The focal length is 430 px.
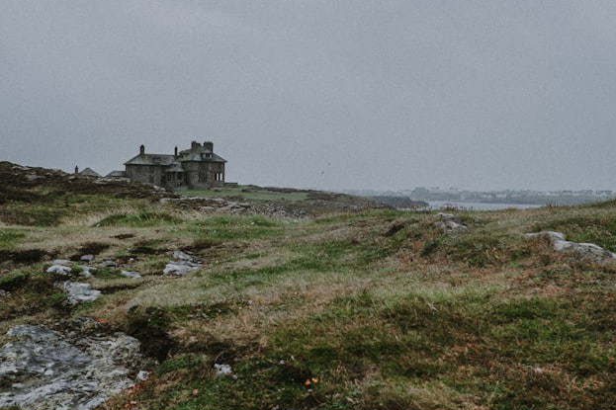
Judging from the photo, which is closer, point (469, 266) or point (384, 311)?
point (384, 311)

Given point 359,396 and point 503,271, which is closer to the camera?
point 359,396

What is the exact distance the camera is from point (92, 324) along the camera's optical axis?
8610mm

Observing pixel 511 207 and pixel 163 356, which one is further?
pixel 511 207

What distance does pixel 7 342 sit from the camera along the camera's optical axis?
7.47 metres

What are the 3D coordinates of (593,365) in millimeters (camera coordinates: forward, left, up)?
(4922, -3385, -1888)

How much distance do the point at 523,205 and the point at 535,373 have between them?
71.2 ft

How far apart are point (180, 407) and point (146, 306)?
12.5 ft

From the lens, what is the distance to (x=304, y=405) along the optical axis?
201 inches

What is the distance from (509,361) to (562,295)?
250 cm

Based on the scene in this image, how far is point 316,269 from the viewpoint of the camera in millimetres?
12680

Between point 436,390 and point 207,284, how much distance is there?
7499 mm

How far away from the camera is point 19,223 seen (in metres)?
27.8

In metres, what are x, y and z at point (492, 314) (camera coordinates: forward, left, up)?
(6.55, -2.90, -1.70)

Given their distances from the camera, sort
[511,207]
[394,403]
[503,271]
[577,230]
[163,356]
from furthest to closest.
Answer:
[511,207] → [577,230] → [503,271] → [163,356] → [394,403]

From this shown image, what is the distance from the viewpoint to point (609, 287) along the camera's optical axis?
22.9 ft

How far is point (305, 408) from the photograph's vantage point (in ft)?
16.6

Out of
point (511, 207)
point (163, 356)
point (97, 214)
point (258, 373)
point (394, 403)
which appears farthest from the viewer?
point (97, 214)

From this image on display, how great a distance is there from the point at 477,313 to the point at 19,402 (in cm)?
650

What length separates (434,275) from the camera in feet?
31.7

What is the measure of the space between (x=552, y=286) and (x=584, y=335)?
2092 millimetres

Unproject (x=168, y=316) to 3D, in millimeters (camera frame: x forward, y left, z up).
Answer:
(8141, 2512, -2032)

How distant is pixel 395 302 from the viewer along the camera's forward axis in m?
7.33
